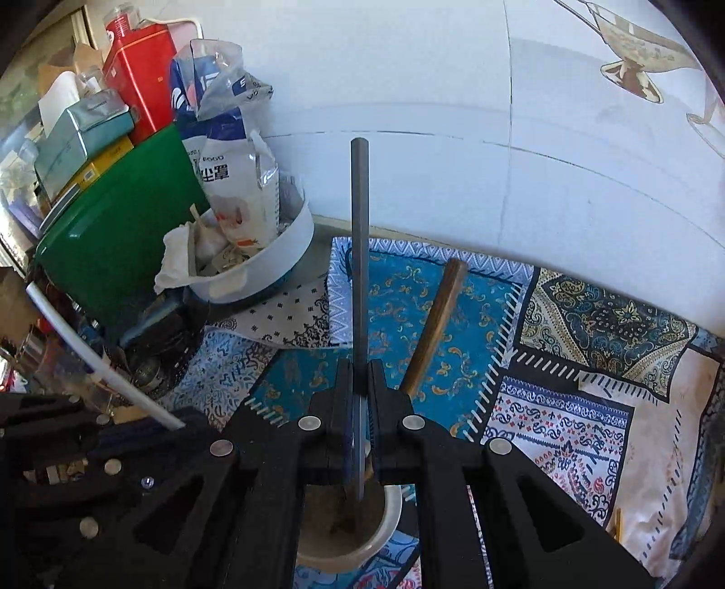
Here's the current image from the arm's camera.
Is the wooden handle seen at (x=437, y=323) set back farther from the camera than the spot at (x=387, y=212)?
No
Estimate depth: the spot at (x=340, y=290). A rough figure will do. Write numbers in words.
Three hundred four millimetres
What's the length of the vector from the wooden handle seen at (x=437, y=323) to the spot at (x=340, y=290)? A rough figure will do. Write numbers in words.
Two hundred twelve millimetres
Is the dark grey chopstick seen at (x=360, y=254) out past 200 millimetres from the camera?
No
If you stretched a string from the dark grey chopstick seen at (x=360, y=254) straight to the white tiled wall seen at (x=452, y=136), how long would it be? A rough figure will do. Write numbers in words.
One hundred seventy-five millimetres
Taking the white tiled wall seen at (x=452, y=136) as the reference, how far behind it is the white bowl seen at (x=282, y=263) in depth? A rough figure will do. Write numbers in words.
Eighty-eight millimetres
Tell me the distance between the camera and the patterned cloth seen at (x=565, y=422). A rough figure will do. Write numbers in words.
One hundred eighty-nine millimetres
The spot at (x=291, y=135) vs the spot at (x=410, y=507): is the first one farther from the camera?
Yes
